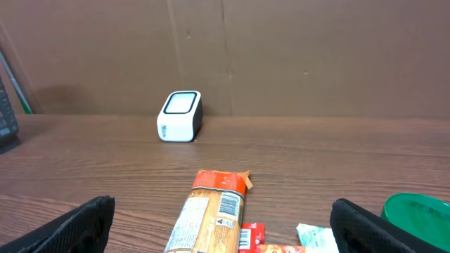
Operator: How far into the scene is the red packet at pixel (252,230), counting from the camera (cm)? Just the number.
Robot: 29.2
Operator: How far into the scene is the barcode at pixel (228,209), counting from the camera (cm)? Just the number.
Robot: 30.0
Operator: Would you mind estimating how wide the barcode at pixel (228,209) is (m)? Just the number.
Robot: 0.025
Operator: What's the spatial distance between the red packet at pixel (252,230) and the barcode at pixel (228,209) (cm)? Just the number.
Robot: 3.9
